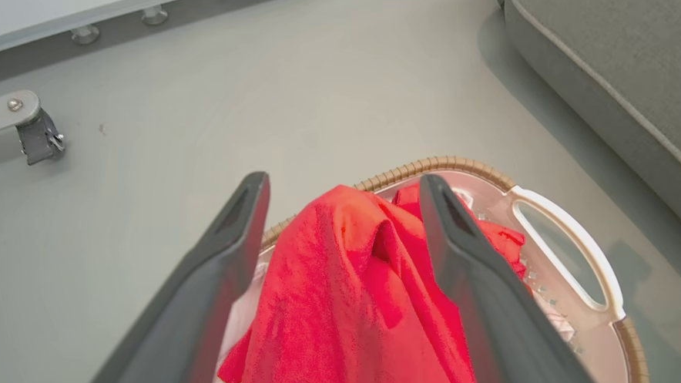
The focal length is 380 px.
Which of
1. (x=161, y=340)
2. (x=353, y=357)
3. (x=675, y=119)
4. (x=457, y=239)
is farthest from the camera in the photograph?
(x=675, y=119)

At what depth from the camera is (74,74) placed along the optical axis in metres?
0.508

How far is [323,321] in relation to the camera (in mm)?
229

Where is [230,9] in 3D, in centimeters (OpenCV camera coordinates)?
(-17.6, -29.4, 58.3)

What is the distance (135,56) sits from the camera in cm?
52.9

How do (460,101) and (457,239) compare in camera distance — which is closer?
(457,239)

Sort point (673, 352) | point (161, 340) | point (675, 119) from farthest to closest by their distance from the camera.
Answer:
point (673, 352) → point (675, 119) → point (161, 340)

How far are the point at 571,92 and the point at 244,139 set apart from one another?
420 millimetres

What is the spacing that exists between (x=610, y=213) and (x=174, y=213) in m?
0.530

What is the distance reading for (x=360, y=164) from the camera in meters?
0.477

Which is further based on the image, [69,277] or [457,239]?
[69,277]

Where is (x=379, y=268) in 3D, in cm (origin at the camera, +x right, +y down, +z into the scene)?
(2.3, 4.5, 22.6)

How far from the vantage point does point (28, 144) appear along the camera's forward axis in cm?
40.2

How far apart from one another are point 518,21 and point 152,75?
19.85 inches

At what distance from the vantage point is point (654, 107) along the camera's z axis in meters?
0.377

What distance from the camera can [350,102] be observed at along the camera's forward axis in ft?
1.704

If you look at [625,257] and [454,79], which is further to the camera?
[454,79]

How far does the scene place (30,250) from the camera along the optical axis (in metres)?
0.404

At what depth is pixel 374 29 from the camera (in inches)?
23.02

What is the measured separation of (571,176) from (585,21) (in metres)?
0.195

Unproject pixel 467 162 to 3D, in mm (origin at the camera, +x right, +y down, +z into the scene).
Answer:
(105, -25, 310)

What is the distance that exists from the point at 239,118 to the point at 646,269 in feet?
1.739

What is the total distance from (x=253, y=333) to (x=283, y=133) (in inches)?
11.57
